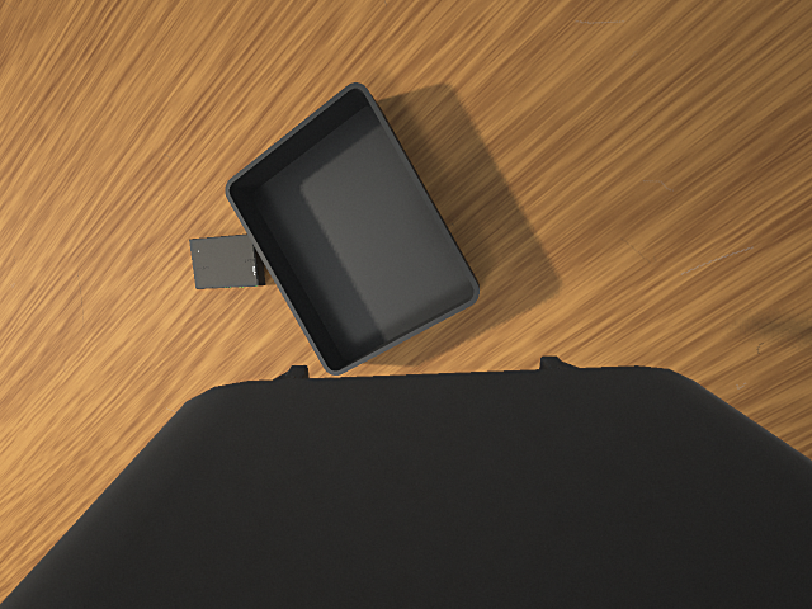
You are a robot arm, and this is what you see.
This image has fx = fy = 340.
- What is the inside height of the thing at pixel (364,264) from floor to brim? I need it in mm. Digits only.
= 23
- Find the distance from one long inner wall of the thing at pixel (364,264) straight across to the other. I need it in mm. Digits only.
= 102
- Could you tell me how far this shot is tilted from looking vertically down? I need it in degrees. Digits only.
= 15
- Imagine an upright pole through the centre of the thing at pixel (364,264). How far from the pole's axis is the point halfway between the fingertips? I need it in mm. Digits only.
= 80
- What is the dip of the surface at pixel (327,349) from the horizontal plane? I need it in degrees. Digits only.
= 89
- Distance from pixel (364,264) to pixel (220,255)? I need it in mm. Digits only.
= 105
